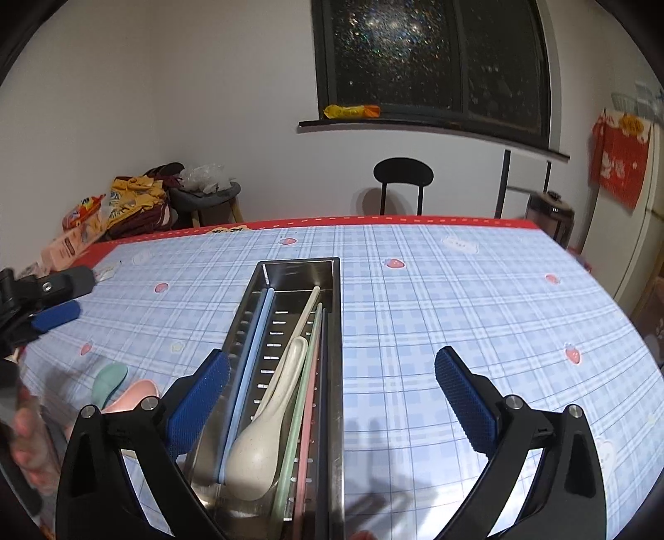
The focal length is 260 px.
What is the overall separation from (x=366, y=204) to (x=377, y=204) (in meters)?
0.054

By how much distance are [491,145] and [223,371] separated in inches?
55.94

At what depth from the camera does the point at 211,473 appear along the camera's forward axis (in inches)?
4.71

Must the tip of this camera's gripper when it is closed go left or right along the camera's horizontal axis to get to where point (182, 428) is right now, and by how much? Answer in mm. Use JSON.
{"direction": "left", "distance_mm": 48}

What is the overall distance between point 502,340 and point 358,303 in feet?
0.550

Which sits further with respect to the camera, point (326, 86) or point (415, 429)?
point (326, 86)

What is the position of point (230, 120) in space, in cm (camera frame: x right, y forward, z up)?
(-47.4, 98.1, 73.7)

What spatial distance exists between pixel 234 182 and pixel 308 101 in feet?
1.643

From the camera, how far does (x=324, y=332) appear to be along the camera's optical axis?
0.814 feet

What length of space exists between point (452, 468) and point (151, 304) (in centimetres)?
39.7

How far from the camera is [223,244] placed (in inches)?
17.11

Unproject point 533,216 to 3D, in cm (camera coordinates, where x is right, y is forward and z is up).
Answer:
(95.6, 89.7, 28.1)

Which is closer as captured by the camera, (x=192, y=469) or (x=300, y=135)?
(x=192, y=469)

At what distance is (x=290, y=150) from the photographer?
3.527ft

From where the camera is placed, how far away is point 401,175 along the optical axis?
37.10 inches

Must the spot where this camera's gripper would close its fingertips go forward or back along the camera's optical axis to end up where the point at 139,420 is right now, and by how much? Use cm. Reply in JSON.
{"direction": "back", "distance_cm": 7.9}

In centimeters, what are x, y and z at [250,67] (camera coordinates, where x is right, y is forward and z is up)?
(-36.6, 83.9, 95.7)

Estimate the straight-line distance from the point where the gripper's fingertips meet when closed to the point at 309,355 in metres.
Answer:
0.094

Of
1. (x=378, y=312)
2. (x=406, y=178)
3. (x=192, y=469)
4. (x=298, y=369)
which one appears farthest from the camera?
(x=406, y=178)

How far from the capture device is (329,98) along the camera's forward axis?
3.310 feet

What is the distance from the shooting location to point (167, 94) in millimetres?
858

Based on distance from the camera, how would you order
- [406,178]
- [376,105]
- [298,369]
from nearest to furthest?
[298,369] → [406,178] → [376,105]

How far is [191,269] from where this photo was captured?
371 mm

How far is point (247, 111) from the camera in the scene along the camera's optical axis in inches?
37.82

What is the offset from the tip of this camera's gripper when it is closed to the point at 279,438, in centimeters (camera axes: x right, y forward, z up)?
(-3.9, 3.0, -8.3)

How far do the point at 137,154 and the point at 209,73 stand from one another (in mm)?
518
